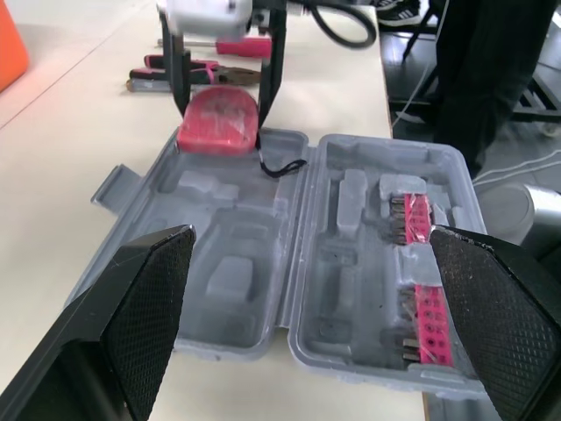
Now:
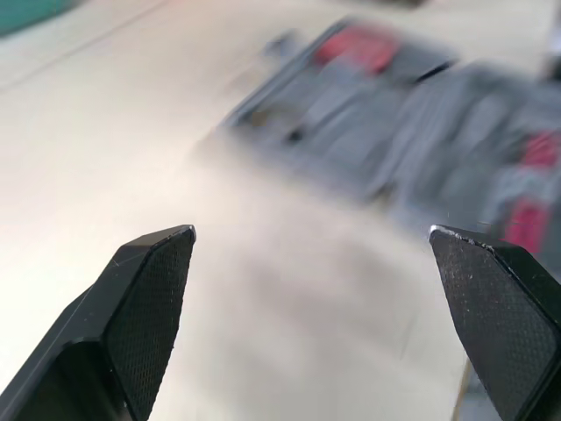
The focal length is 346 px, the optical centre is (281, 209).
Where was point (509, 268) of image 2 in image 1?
on the gripper
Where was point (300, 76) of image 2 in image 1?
[151, 208]
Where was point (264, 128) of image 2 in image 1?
hidden
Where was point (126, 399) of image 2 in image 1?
on the gripper
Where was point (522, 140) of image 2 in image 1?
[396, 208]
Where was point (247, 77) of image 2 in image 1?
[90, 226]
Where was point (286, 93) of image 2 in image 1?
[139, 236]
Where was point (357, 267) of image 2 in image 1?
out of view
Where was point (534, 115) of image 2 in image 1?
[396, 176]
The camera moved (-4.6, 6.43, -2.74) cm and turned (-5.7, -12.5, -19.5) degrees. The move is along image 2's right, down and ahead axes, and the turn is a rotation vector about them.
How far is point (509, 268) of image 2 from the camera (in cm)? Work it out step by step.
Same point in image 1: it moves with the camera, so can't triangulate
Depth ≈ 6.8 cm
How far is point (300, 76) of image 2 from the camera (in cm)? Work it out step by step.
Same point in image 1: (151, 208)
Lens distortion: small
Corrected for the turn = (151, 208) rotated by (5.7, 12.5, 19.5) degrees = (243, 146)
Parallax in y = 146 - 76 = 70 px
Pixels from centre = 146 - 209 = -63 px
Depth = (focal length · move down - pixels from centre · move ahead) / parallax = (346 · 6.43 - (-63) · (-2.74)) / 70 = (2224.78 - 172.62) / 70 = 2052.16 / 70 = 29.3 cm
